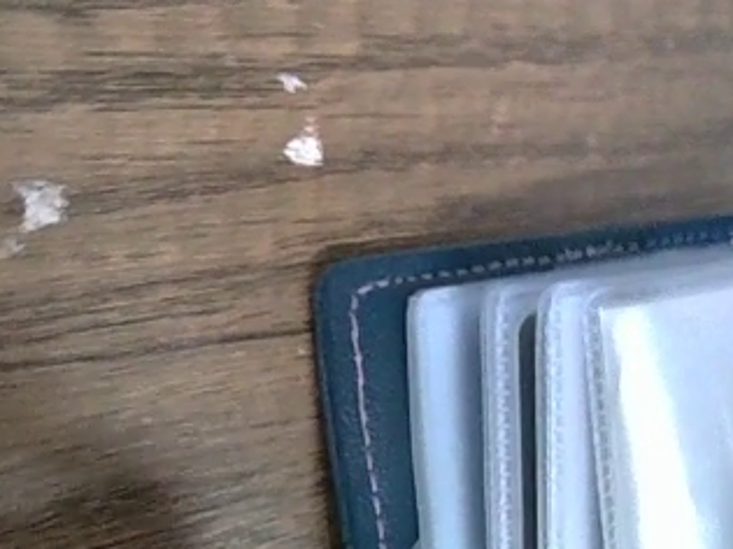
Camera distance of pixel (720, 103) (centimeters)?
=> 15.8 cm
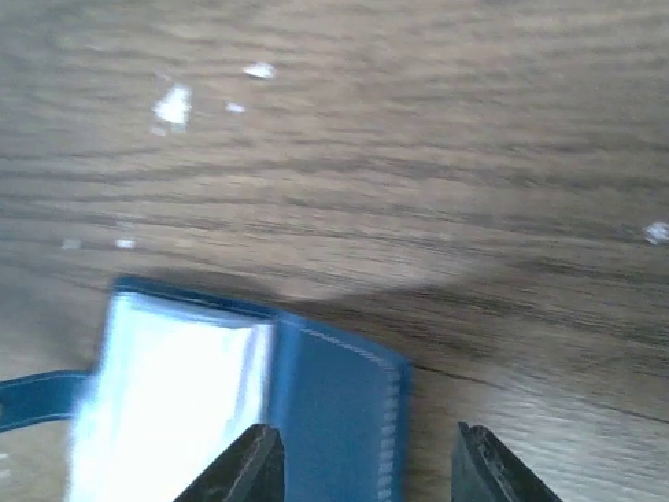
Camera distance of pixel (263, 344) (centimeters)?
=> 17.6 cm
